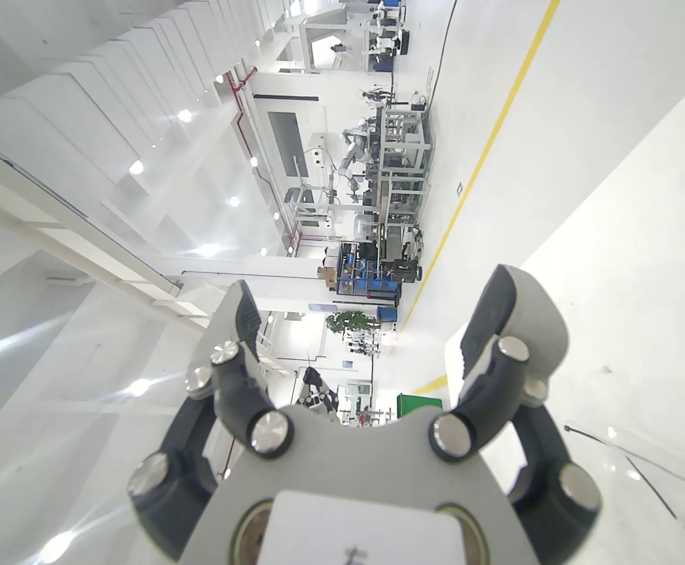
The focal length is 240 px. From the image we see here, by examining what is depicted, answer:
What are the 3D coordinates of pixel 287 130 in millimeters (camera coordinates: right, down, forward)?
(-1826, -3208, 5704)

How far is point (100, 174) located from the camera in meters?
3.079

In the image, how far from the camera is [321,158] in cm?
545.9

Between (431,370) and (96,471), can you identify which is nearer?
(431,370)

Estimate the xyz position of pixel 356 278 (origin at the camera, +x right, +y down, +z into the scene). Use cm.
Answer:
(-16.0, 32.9, 556.5)

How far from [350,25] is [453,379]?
664.2 centimetres

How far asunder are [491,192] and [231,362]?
219.6 cm

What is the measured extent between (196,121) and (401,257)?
15.242 feet

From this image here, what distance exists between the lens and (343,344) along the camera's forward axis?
717.3 centimetres

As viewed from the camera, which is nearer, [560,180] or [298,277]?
[560,180]

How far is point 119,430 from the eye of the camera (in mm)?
3963

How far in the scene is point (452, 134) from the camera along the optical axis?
288.7 cm

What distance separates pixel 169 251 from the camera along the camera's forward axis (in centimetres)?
479.3

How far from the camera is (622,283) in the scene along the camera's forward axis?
245 mm

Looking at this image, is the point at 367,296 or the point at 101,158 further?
the point at 367,296

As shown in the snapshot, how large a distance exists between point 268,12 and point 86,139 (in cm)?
394.7

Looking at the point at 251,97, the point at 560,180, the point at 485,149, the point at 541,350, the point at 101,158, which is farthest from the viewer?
the point at 251,97

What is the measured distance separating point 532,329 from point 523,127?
1996mm

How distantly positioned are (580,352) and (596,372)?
0.084 ft

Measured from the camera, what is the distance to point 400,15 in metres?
4.648

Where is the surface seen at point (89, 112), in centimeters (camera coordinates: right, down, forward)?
(-317.3, -176.0, 274.7)

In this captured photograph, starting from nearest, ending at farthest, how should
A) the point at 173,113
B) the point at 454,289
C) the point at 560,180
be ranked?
the point at 560,180
the point at 454,289
the point at 173,113

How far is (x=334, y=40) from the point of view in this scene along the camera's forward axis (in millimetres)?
5056
